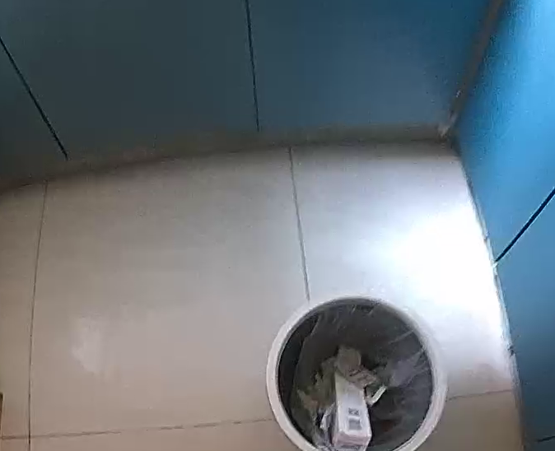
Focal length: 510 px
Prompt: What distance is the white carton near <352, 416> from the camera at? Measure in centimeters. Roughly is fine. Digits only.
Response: 64

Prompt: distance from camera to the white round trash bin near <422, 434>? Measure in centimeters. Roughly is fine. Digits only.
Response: 58

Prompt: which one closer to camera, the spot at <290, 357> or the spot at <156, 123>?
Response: spot at <290, 357>

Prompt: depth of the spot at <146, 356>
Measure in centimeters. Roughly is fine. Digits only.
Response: 90

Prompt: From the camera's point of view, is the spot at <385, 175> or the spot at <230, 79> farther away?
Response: spot at <385, 175>

